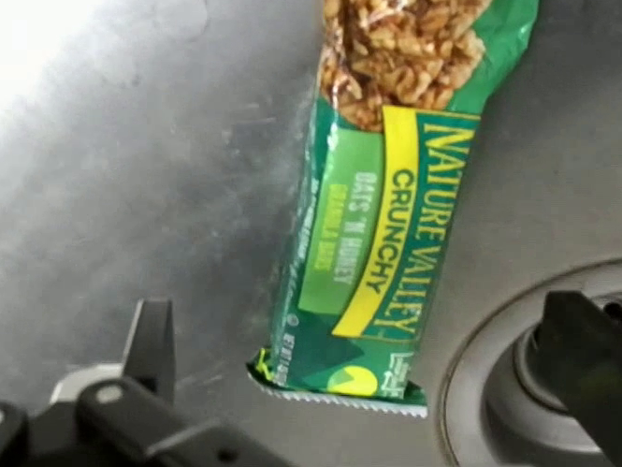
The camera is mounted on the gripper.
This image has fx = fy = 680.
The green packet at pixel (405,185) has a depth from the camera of 7.1 in.
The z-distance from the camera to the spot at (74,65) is 7.2 in.
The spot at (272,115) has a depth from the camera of 7.5 in.
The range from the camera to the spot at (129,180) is 7.8 in.
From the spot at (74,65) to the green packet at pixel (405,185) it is 3.8 in.
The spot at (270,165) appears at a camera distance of 7.8 in.
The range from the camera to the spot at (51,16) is 7.0 in.
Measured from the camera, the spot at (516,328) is 8.9 in away.
